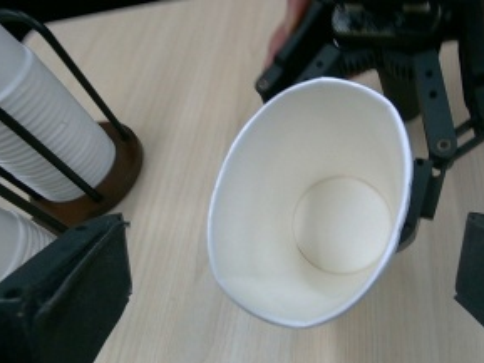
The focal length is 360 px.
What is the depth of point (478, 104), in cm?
14.4
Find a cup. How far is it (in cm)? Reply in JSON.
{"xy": [310, 201], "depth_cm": 16.0}
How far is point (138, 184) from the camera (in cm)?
30.6
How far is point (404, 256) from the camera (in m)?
0.227
